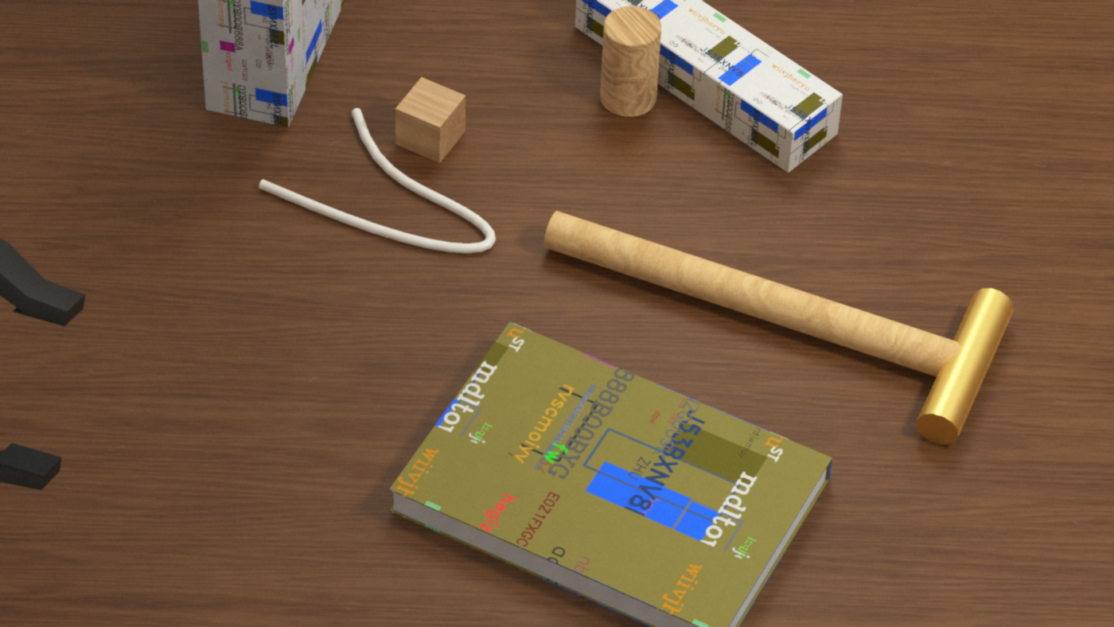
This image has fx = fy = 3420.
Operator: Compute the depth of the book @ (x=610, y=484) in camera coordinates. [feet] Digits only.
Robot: 6.6
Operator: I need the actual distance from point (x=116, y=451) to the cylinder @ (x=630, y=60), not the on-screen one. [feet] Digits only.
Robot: 1.4
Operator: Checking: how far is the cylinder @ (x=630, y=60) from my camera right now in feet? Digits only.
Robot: 7.3
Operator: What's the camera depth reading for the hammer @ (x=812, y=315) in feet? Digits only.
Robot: 6.9
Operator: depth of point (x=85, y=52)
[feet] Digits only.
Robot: 7.5
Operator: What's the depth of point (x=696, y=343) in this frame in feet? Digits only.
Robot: 7.0
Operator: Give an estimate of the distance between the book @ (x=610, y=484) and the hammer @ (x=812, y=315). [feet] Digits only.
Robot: 0.6
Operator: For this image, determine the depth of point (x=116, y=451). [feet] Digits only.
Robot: 6.7
